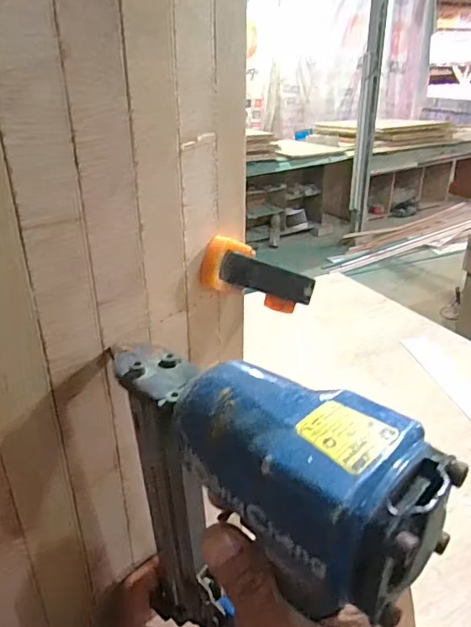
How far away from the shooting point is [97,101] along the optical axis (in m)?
0.219

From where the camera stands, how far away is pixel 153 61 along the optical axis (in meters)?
0.233

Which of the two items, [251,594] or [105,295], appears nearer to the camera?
[251,594]

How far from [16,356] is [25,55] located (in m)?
0.127

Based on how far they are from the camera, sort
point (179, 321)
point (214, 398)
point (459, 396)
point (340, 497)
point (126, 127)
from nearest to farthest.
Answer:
point (340, 497), point (214, 398), point (126, 127), point (179, 321), point (459, 396)

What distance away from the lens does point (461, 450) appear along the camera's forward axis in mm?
1070

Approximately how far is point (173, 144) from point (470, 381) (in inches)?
49.84

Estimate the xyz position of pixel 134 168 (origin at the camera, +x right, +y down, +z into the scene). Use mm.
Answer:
(-49, -71, 244)

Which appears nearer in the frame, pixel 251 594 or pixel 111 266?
pixel 251 594

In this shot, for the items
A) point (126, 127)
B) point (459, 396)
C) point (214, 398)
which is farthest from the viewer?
point (459, 396)

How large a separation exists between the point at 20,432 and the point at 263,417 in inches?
5.31

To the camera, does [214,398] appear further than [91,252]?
No

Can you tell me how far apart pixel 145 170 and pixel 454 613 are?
82.7 centimetres

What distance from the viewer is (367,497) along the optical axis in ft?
0.495

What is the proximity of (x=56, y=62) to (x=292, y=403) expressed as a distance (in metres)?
0.164

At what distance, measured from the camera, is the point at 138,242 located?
260 mm

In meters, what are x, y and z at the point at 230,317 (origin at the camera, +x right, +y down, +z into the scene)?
(-0.004, 0.003, 0.345)

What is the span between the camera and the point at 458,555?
2.779ft

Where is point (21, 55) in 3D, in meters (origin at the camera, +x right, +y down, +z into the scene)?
(-0.082, -0.099, 0.191)

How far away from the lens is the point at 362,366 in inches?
54.50

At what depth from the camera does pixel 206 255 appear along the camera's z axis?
0.303 m

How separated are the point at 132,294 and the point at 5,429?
3.57 inches

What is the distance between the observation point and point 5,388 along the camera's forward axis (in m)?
0.234
